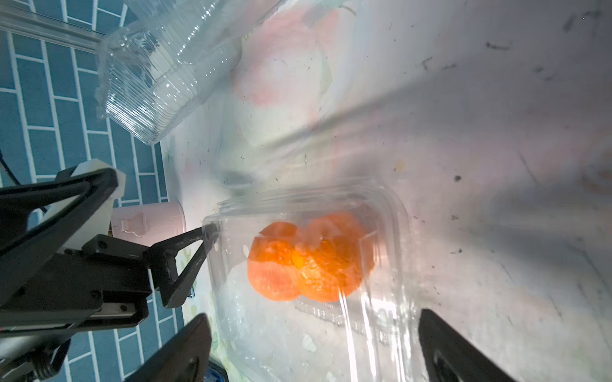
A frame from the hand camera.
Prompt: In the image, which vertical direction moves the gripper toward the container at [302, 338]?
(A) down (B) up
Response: A

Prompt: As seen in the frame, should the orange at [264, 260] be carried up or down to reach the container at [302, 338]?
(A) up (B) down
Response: B

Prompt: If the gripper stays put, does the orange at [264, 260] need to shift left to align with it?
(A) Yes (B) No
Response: B

